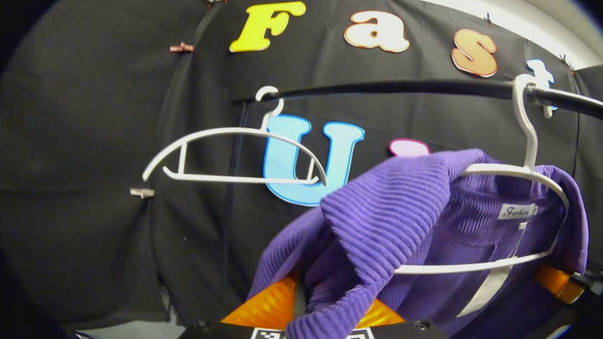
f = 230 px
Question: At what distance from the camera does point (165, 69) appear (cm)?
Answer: It's about 77.9 cm away.

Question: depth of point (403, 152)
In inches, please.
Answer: I'd say 24.3 in.

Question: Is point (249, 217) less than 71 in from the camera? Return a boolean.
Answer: True

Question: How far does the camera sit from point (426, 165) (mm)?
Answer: Close to 108 mm.

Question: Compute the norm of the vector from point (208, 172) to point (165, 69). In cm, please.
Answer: They're about 59.0 cm apart.

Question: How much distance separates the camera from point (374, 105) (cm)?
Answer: Maybe 64.3 cm.

